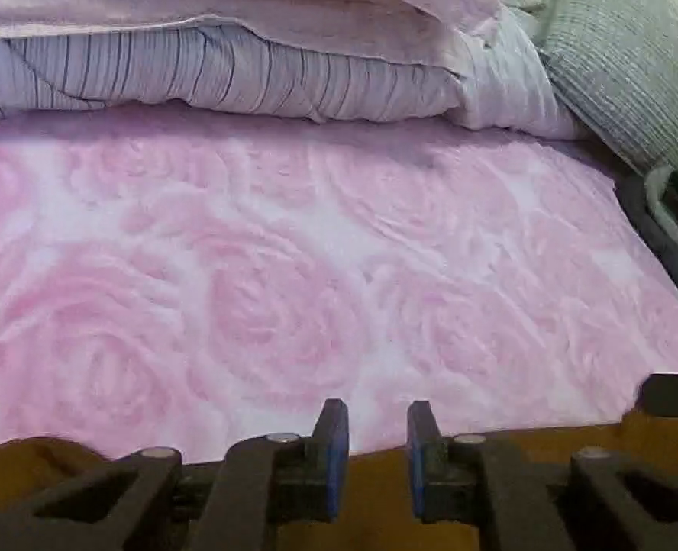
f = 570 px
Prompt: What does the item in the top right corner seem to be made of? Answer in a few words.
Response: Textured woven fabric

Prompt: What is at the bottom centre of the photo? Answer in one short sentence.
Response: It is a dark two-fingered gripper.

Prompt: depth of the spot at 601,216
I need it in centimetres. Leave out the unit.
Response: 63.2

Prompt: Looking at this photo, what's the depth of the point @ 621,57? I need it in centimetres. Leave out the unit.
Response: 65.6

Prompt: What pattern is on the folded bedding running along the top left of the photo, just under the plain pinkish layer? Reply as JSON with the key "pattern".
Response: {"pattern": "stripes"}

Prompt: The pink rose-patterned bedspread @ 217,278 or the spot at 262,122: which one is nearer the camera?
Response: pink rose-patterned bedspread @ 217,278

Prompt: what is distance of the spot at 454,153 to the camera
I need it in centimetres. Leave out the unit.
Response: 54.9

